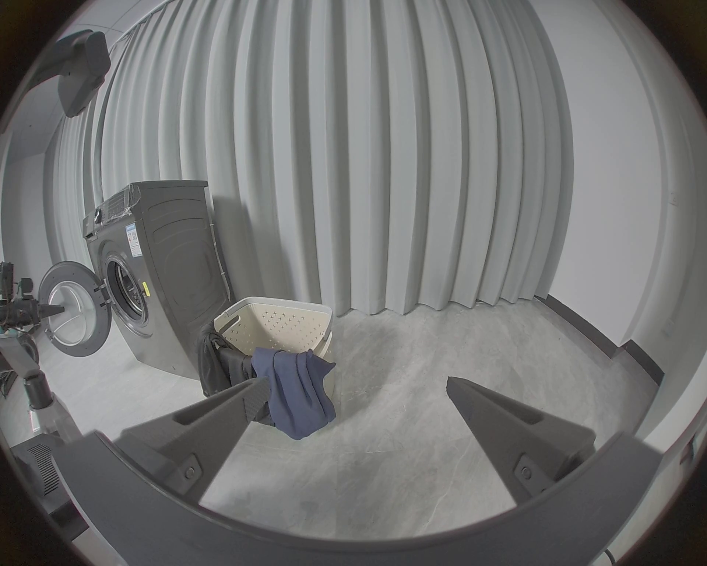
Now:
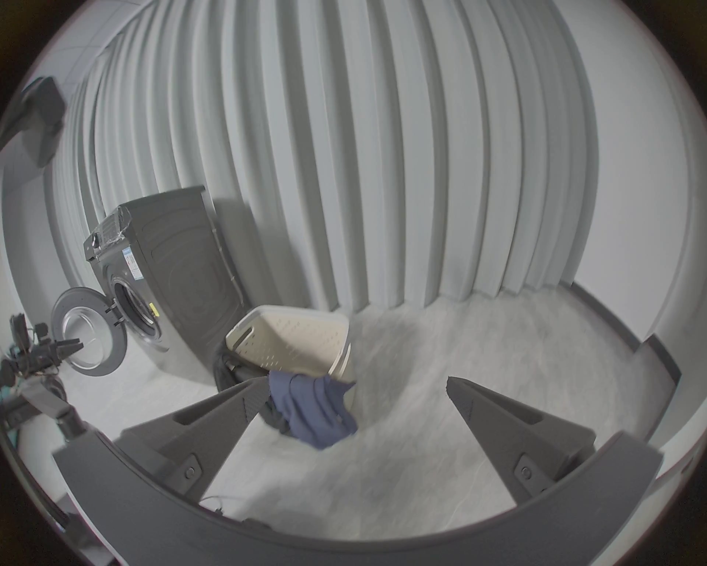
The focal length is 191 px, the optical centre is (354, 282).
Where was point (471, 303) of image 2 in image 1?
[449, 312]
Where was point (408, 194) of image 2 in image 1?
[393, 207]
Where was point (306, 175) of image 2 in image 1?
[302, 182]
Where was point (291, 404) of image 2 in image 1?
[272, 380]
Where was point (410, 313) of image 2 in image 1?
[390, 319]
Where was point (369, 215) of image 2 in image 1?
[356, 224]
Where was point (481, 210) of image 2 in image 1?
[458, 225]
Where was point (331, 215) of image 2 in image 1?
[321, 221]
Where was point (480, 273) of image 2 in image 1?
[457, 285]
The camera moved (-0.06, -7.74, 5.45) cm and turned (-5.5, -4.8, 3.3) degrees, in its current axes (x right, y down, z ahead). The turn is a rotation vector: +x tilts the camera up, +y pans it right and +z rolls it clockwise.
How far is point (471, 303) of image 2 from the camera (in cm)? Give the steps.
Same point in image 1: (449, 312)
Lens distortion: too large to triangulate
Estimated depth ~ 106.1 cm
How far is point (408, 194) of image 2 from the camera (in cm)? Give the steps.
Same point in image 1: (393, 207)
Lens distortion: too large to triangulate
Estimated depth ~ 83.0 cm
